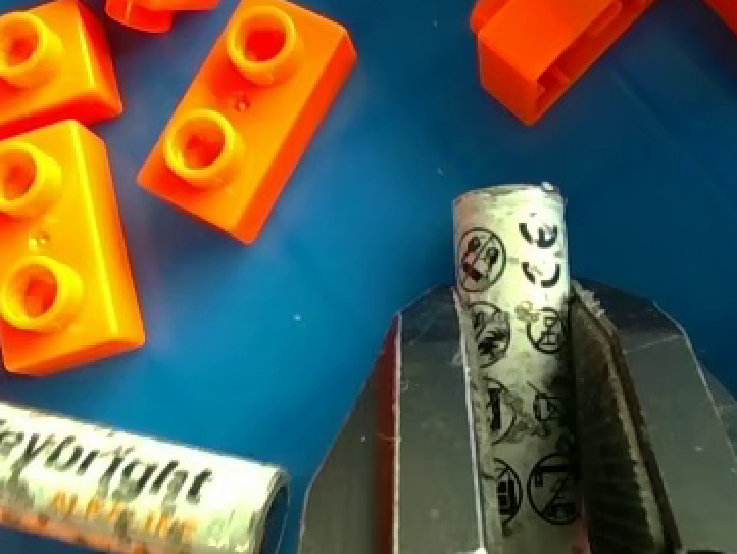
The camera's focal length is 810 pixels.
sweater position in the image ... no sweater in this image
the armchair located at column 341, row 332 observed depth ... not found
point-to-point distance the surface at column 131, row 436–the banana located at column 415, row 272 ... not in this picture
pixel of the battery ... column 515, row 391
